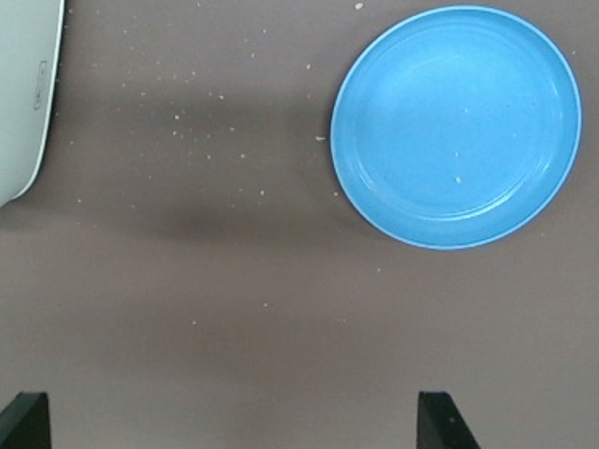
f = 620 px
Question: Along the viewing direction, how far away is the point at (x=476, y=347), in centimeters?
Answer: around 59.5 cm

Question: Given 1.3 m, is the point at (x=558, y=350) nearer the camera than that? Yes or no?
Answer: yes

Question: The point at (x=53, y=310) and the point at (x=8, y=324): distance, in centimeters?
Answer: around 4.7 cm

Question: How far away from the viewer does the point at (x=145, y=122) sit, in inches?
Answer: around 20.0 in

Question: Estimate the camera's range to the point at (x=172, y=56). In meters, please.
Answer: around 0.489 m

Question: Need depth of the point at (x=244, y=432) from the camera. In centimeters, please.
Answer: around 62.4 cm

